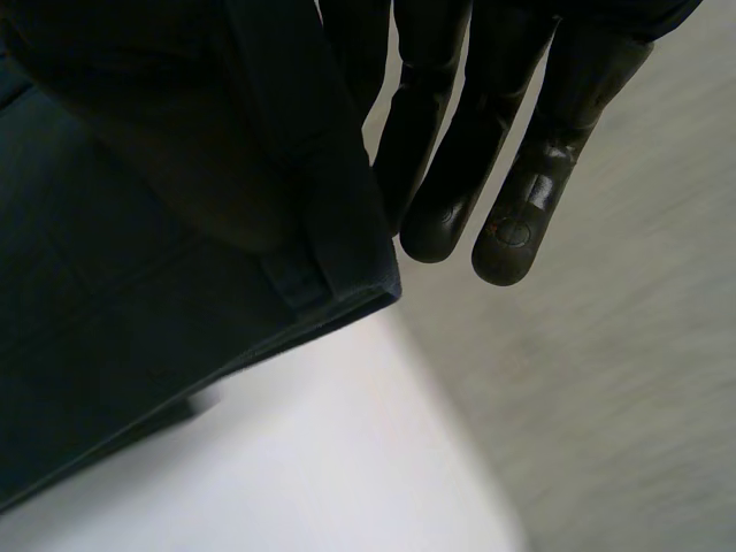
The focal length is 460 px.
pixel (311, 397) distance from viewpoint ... 0.47 m.
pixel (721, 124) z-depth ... 0.50 m.
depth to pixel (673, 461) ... 0.57 m.
